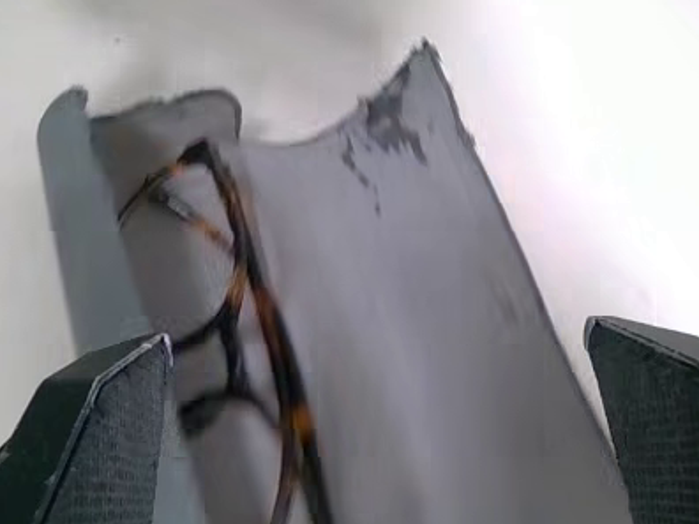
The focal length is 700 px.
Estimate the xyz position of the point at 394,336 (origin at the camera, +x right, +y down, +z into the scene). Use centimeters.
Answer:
(1.3, 2.2, 20.2)

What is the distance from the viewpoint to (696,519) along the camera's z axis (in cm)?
7.5

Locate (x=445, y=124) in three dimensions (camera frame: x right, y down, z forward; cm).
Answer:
(3.3, -4.7, 24.5)

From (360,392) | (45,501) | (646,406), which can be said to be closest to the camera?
(45,501)

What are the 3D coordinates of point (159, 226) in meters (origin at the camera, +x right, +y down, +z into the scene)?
(-0.054, -0.010, 0.195)

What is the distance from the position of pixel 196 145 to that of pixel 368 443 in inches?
4.04

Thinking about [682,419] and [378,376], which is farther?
[378,376]

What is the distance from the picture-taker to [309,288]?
203 mm

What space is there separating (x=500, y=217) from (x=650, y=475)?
155 millimetres

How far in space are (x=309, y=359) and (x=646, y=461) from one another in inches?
4.58

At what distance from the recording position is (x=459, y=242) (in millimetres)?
222

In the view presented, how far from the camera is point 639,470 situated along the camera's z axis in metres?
0.09

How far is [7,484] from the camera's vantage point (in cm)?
6.0

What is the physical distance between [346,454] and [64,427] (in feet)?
0.41

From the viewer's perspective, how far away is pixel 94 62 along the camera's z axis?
222 mm

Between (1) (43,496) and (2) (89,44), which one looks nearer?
(1) (43,496)

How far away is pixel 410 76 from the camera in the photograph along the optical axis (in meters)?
0.25

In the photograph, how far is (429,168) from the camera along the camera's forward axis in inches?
9.18

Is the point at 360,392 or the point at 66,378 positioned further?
the point at 360,392

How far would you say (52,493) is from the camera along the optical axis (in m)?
0.06

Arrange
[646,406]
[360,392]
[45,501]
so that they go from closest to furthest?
[45,501] → [646,406] → [360,392]

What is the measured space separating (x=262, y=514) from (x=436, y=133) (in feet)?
0.46

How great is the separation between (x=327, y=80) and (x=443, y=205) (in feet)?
0.20
